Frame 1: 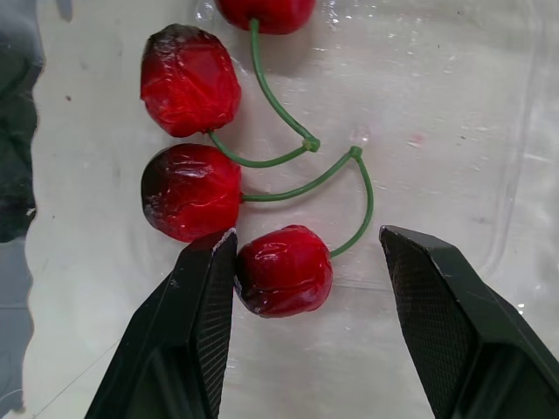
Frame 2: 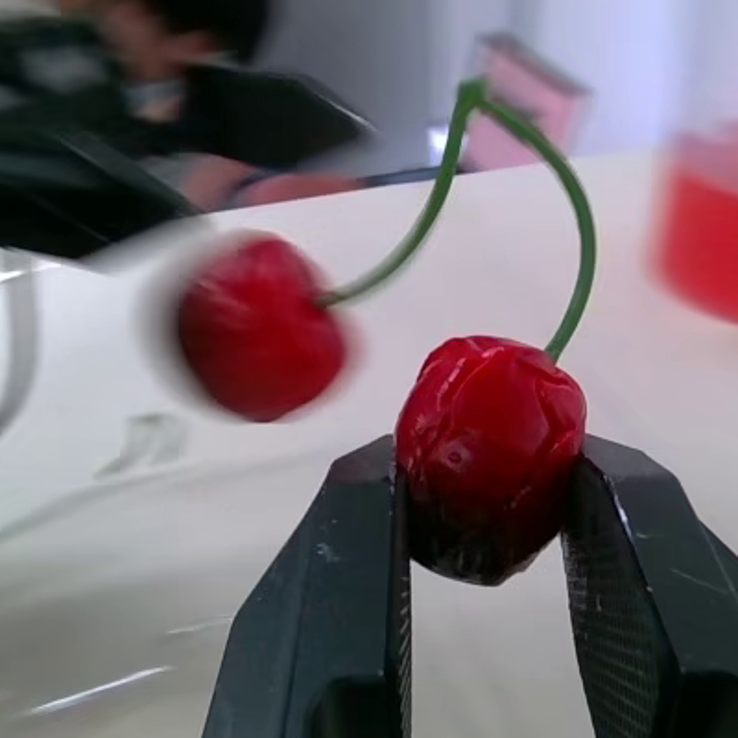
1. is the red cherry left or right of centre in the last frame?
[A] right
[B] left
A
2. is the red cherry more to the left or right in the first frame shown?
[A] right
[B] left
B
